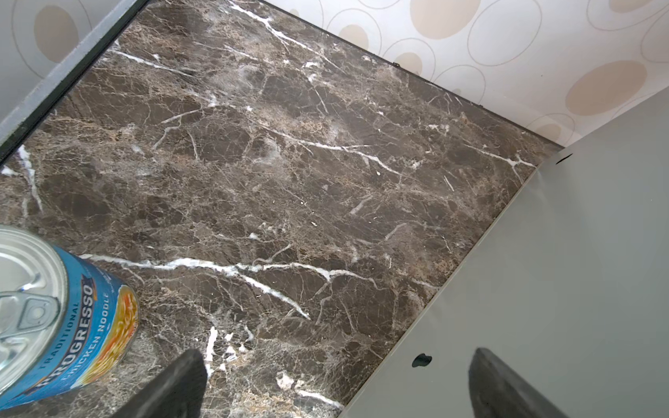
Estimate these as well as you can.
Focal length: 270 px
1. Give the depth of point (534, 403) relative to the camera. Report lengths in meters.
0.067 meters.
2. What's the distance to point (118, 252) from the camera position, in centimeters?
24.4 centimeters.
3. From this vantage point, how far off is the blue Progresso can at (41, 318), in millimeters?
131 millimeters.
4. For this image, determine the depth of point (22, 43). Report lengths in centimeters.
29.2 centimeters.
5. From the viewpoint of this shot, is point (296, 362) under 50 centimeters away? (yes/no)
Yes.
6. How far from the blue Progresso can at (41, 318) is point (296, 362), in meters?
0.184 meters.
